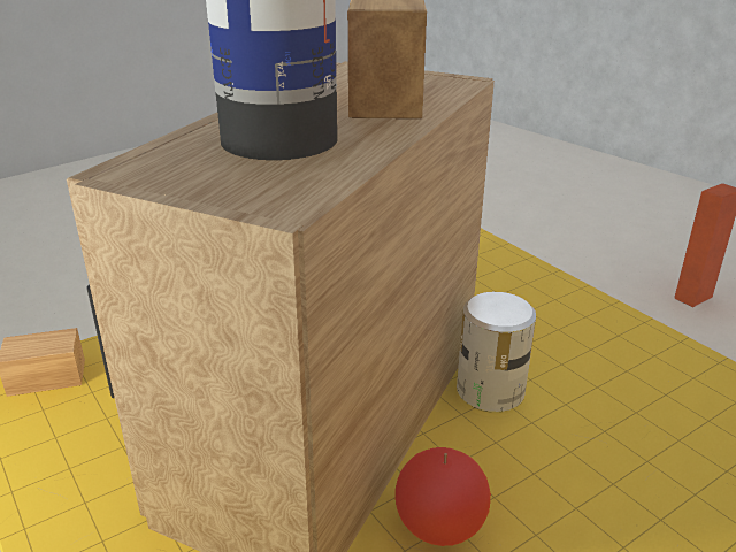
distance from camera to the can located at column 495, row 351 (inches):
27.9
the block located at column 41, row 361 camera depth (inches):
29.9
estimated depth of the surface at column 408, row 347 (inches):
24.8
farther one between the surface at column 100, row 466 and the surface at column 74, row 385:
surface at column 74, row 385
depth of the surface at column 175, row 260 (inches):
17.6
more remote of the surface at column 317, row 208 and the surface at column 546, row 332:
surface at column 546, row 332
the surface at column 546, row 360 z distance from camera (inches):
32.8
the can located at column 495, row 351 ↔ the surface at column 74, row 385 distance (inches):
18.2
